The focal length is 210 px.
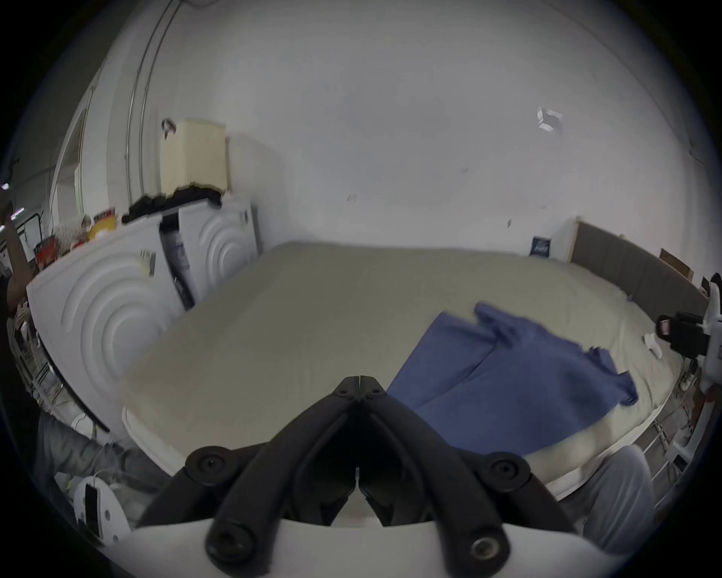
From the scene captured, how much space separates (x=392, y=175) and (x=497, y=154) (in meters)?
0.66

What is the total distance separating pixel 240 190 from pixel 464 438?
159.3 cm

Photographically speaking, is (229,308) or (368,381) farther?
(229,308)

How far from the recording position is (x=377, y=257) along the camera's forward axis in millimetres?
949

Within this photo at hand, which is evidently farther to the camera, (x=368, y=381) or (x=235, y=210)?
(x=235, y=210)

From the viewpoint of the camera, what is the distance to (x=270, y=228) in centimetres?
127.4

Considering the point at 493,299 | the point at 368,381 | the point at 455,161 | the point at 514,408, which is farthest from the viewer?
the point at 455,161

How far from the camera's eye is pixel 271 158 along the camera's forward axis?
106.5cm

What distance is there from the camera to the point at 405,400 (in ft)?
1.06

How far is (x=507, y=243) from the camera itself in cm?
114.3

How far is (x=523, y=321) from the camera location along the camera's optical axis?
1.627ft

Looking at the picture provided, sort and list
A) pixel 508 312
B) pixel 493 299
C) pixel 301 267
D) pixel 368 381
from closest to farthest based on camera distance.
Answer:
pixel 368 381, pixel 508 312, pixel 493 299, pixel 301 267

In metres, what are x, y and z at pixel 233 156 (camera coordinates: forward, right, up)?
(1.057, -0.840, 0.874)

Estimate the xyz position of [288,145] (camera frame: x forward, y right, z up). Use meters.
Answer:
(1.023, -0.428, 0.853)

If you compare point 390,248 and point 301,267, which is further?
point 390,248

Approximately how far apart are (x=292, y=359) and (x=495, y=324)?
19.16 inches

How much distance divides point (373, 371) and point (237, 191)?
55.60 inches

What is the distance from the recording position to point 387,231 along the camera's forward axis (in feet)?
3.96

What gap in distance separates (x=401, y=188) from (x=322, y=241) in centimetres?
56.8

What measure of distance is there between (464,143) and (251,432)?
1.45 m

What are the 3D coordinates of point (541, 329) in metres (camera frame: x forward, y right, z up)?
(0.453, 0.506, -0.112)

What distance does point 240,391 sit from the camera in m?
0.33

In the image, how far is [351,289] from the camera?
68.0cm
